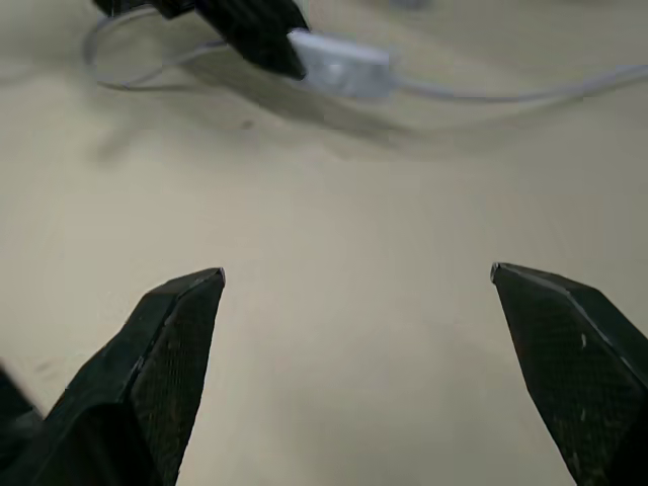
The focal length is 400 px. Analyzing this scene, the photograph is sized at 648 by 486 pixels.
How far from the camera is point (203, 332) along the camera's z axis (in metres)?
0.087

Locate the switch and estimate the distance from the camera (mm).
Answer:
[339,62], 205 mm

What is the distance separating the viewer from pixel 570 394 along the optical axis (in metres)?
0.071

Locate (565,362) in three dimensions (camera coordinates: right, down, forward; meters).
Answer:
(0.045, 0.022, 0.073)

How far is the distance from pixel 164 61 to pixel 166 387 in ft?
0.863

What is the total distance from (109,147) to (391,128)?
169mm

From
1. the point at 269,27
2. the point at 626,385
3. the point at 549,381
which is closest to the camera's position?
the point at 626,385

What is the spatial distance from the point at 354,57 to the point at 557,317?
16.7 centimetres

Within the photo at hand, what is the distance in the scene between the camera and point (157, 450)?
0.064m

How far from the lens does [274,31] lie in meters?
0.210

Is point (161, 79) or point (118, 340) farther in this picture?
point (161, 79)

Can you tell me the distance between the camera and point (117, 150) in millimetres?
236

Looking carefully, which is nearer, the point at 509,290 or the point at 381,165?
the point at 509,290

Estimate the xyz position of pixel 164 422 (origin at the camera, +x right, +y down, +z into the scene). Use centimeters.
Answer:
(-2.6, 3.0, 6.7)

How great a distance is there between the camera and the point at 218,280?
99 millimetres

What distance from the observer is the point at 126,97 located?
0.256 m

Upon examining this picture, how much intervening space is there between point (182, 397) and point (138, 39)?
288mm

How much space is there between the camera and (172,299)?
75 millimetres
